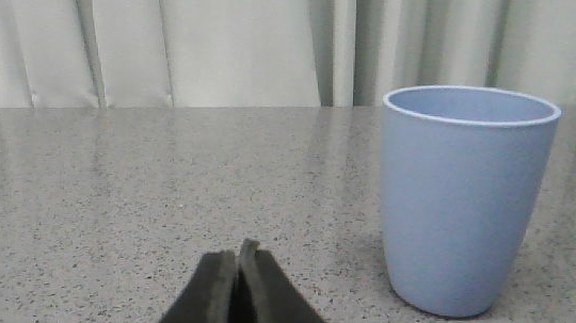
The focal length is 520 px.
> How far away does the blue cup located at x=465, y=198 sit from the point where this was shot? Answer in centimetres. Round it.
The camera is 23 cm from the blue cup located at x=465, y=198.
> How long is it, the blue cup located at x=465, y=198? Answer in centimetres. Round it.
My estimate is 12 cm.
